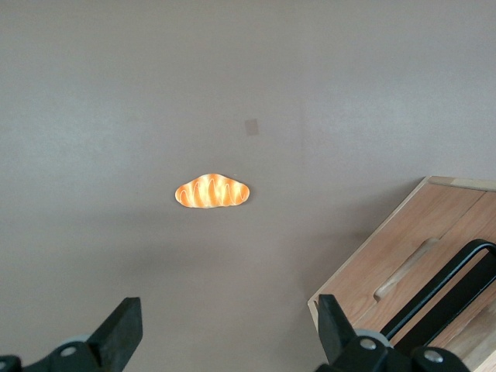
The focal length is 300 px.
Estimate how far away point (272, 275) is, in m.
0.57
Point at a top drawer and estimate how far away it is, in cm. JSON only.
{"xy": [419, 225], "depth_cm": 45.7}
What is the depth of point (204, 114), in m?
0.54
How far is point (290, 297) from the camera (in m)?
0.58
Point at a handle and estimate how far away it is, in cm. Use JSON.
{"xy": [453, 291], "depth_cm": 31.9}
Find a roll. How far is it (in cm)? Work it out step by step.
Pixel: (211, 191)
Edge pixels: (176, 191), (249, 191)
Apparent size = 249 - 176 = 73 px
Real size ~ 13.1 cm
Depth = focal length * real size / apparent size = 300 * 13.1 / 73 = 53.8 cm
